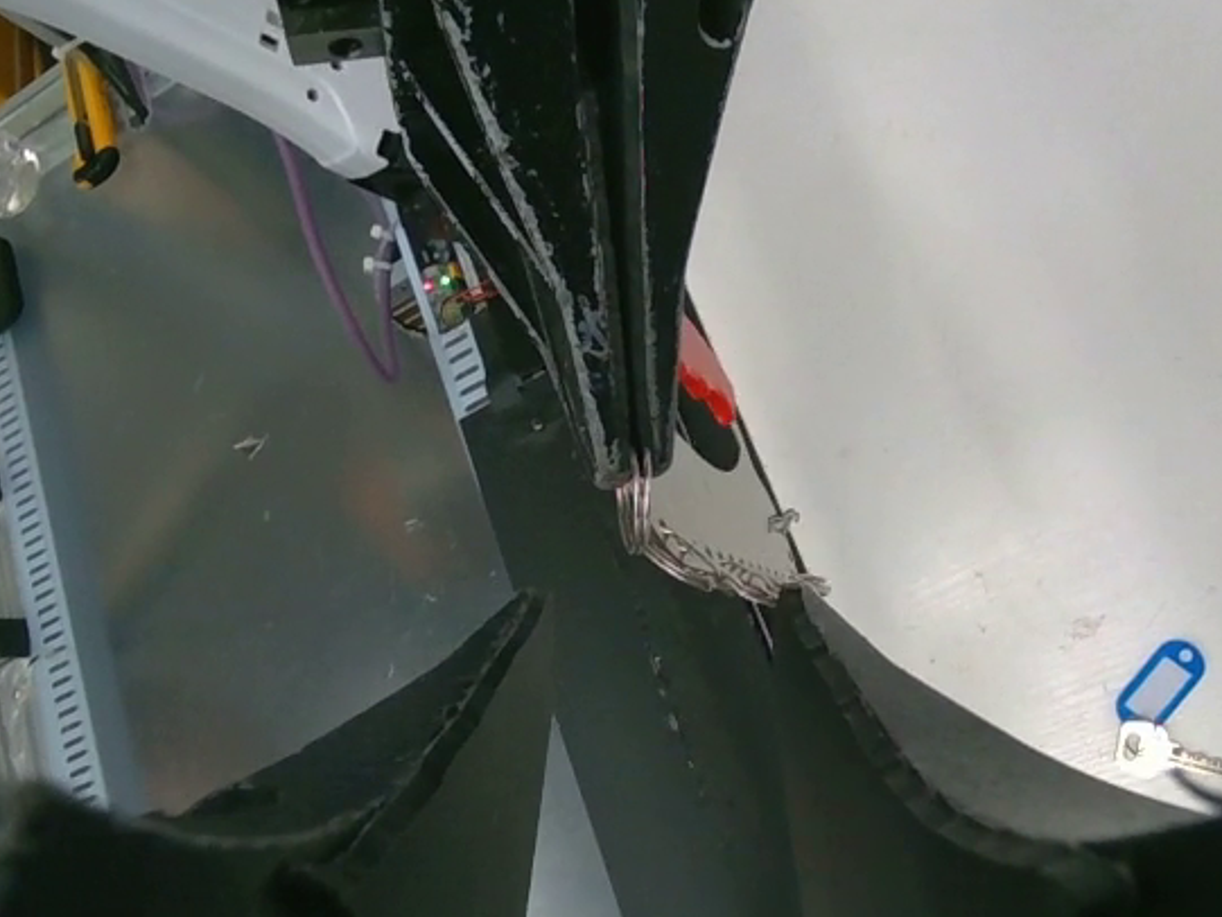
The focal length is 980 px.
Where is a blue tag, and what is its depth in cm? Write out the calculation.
Location: (1164, 683)
Edges: (1132, 719), (1195, 645)
Size in the image = √((1195 − 1132)² + (719 − 645)²) = 97 px
True size ≈ 4.5 cm
Depth = focal length × true size ÷ size in the image = 980 × 4.5 ÷ 97 = 45.5 cm
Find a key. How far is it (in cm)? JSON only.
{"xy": [1150, 750], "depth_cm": 45.1}
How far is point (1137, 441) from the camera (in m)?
0.473
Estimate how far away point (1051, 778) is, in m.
0.079
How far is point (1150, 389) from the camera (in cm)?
47.5
